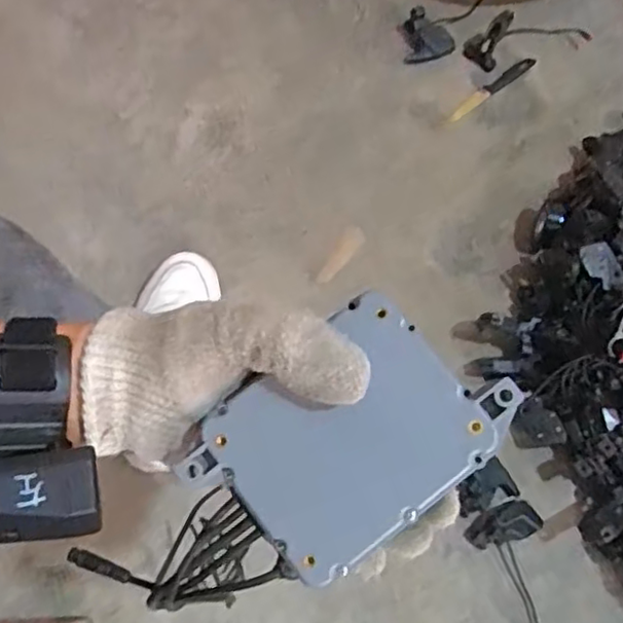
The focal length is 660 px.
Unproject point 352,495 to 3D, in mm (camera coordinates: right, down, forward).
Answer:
(17, 75, 268)

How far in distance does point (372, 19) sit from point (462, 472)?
908mm

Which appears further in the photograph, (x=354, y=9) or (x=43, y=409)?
(x=354, y=9)

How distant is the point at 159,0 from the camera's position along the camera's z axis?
1039mm

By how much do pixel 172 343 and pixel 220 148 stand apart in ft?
2.24

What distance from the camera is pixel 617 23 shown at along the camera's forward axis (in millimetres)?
1002

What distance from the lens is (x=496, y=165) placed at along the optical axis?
926 mm

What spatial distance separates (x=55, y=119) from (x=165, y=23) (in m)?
0.25

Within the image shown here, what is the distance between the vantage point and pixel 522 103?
0.96 meters

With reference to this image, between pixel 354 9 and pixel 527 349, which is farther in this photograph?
pixel 354 9

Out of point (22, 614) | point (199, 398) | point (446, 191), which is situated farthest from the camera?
point (446, 191)

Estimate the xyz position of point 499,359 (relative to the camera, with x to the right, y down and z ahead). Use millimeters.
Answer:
(227, 58, 796)

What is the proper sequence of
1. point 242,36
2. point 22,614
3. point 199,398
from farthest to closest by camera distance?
point 242,36
point 22,614
point 199,398

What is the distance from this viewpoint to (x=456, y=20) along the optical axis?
100.3cm

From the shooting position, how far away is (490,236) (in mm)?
883

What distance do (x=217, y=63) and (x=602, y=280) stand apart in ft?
2.07

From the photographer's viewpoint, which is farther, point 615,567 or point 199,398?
point 615,567

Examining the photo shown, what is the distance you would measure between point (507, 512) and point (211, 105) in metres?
0.66

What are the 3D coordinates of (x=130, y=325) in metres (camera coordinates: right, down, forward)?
(-0.083, 0.006, 0.301)

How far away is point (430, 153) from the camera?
928 millimetres

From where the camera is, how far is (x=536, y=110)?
37.82 inches

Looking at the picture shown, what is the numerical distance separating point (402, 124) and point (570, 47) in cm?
29.6

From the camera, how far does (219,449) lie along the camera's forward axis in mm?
276
